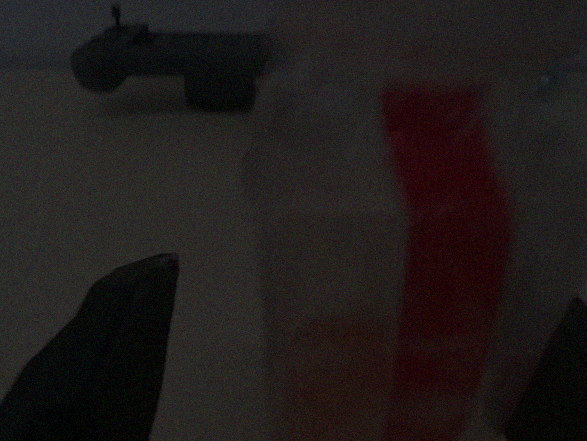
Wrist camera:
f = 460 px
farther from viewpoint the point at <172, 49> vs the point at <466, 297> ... the point at <172, 49>
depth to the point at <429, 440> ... 7.6 cm
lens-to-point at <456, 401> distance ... 7.2 cm
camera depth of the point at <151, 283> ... 8.1 cm
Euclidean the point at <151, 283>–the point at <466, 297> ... 5.2 cm
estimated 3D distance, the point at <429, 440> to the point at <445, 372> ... 1.4 cm
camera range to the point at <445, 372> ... 7.0 cm
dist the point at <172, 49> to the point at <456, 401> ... 38.4 cm
